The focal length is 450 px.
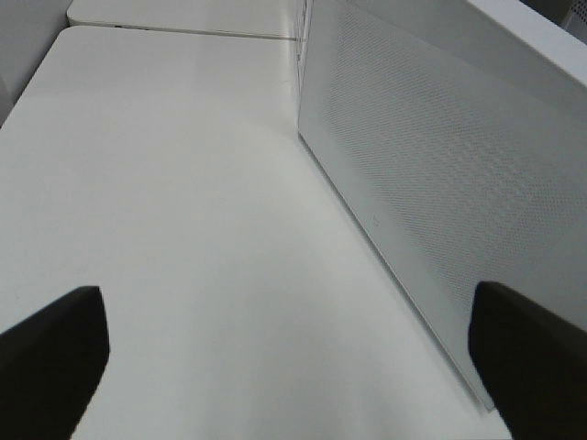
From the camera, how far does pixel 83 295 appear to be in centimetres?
10.8

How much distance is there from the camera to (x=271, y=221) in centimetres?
42.7

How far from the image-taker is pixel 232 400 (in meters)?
0.32

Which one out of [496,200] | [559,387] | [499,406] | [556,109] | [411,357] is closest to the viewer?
[559,387]

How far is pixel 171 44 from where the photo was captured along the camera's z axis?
0.63 metres

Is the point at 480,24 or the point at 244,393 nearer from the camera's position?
the point at 480,24

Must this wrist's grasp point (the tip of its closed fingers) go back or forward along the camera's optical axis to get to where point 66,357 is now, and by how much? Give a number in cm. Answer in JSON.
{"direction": "back", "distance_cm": 2.1}

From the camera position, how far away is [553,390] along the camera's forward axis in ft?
0.29

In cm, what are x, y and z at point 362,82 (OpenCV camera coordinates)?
(5.7, -9.4, 36.4)

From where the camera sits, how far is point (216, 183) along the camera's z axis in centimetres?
45.5

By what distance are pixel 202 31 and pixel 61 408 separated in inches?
24.96

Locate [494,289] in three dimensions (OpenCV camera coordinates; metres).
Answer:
(0.050, 0.022, 0.112)

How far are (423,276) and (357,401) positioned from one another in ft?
0.35

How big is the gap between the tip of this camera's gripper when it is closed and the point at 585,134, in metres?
0.17

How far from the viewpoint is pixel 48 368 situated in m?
0.09

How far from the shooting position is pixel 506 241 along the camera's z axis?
263 mm

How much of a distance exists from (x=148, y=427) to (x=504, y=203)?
26.3 centimetres

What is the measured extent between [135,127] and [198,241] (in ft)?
0.58

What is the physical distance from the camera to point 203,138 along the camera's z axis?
1.638 ft

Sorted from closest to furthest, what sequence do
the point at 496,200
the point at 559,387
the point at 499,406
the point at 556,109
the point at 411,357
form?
the point at 559,387
the point at 499,406
the point at 556,109
the point at 496,200
the point at 411,357

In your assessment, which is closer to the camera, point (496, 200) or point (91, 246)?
point (496, 200)

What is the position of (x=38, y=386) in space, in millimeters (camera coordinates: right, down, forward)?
(-50, 37, 90)

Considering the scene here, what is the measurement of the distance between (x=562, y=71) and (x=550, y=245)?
87 millimetres

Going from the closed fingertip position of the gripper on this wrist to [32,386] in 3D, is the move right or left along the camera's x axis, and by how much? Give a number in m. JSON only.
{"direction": "left", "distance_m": 0.050}

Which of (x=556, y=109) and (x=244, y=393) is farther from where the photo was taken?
(x=244, y=393)

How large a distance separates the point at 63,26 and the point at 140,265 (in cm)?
46.5

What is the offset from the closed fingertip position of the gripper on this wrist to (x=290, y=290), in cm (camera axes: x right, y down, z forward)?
(-0.1, 4.4, 25.7)
